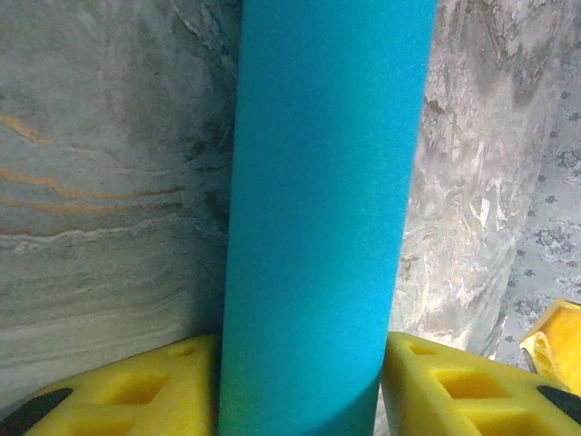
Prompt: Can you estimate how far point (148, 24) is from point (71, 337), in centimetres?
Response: around 5.9 centimetres

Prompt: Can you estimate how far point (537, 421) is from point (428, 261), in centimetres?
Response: around 16.1 centimetres

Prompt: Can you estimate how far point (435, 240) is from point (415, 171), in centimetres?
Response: around 6.4 centimetres

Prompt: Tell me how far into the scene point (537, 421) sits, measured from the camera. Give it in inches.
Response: around 2.2 inches

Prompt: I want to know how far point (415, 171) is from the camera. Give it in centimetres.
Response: around 16.4 centimetres

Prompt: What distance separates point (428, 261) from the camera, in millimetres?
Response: around 211 millimetres

